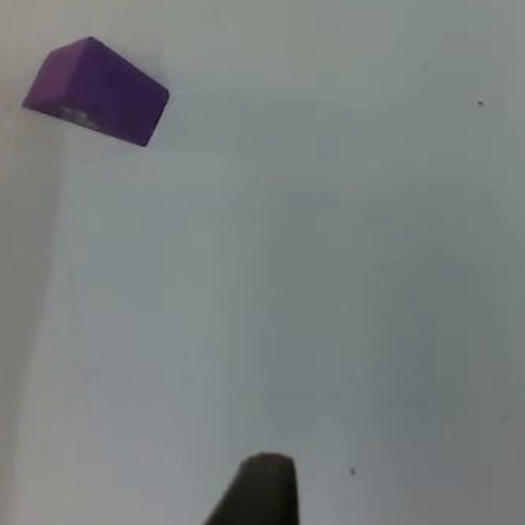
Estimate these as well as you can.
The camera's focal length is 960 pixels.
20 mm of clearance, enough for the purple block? No
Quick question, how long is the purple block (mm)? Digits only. 57
